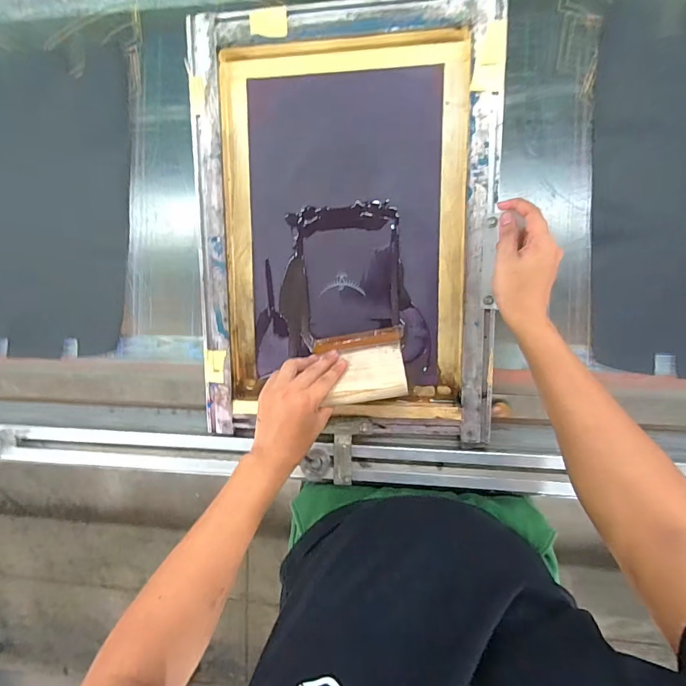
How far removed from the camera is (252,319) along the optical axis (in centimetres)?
61.1

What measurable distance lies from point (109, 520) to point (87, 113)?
55.73 inches

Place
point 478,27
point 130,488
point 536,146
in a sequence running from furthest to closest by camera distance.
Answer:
point 130,488 > point 536,146 > point 478,27

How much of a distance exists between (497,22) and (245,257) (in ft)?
1.375

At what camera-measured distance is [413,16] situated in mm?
503

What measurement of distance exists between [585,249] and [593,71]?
0.230 metres

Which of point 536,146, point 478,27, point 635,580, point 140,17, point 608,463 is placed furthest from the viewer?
point 140,17

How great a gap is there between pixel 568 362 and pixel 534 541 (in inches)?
9.87

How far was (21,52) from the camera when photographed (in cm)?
63.1

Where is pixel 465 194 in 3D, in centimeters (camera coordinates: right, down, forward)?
(15.5, -18.8, 53.5)

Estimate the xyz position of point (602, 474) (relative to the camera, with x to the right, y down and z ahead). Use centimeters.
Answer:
(23.2, 11.8, 38.0)

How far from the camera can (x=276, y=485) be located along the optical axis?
45.5 centimetres

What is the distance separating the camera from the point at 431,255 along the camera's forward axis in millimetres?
570

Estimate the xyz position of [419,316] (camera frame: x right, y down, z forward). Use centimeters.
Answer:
(10.4, -3.7, 58.0)

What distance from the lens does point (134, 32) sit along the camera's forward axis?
63.0 centimetres

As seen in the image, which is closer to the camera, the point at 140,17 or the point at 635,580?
the point at 635,580

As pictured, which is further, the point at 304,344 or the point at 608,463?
the point at 304,344

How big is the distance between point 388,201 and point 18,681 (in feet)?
6.462

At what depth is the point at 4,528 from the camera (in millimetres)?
1512

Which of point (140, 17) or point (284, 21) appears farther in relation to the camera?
point (140, 17)

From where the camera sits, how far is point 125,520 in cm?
154.8

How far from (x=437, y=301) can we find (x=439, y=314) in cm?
1.7

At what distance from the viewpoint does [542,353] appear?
0.436m
